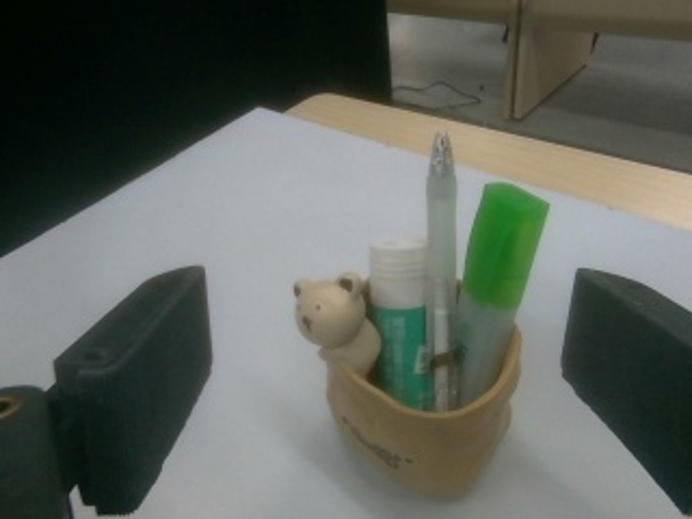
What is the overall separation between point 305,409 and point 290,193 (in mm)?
214

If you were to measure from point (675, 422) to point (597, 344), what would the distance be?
18 millimetres

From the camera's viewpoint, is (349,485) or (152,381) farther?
(349,485)

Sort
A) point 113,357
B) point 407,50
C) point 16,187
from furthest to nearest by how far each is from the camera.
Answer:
point 407,50
point 16,187
point 113,357

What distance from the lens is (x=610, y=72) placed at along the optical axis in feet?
6.444

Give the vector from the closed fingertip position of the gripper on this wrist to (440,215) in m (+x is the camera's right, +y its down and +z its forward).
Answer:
(0.026, -0.023, 0.061)

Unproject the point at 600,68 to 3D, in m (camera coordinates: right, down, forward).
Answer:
(1.089, -0.821, 2.008)

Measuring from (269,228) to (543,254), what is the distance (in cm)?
20.7

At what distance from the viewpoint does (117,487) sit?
65mm

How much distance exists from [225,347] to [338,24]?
3.265ft

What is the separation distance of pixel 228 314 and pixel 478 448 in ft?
0.629

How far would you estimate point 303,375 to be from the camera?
0.272 meters

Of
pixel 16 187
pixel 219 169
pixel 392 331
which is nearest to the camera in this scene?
pixel 392 331

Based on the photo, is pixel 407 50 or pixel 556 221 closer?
pixel 556 221

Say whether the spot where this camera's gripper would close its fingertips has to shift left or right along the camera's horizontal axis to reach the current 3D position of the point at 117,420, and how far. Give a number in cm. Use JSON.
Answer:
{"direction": "left", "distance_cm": 3.9}

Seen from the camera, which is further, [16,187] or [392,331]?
[16,187]

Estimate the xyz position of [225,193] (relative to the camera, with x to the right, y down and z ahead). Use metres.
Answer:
(-0.110, -0.061, 0.432)

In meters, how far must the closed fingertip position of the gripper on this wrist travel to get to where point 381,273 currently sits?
0.076

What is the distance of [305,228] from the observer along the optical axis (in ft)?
1.231

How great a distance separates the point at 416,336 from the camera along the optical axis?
0.191 meters

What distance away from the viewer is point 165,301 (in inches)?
3.03

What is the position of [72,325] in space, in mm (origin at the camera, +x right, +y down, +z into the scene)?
(-196, 47, 335)

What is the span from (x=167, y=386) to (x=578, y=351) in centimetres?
7.6

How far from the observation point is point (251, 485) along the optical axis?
230 mm

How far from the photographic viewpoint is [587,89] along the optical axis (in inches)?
74.10

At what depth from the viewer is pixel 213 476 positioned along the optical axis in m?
0.236

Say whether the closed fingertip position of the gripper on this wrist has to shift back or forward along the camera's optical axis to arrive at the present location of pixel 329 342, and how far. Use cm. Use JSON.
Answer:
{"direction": "forward", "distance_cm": 6.4}
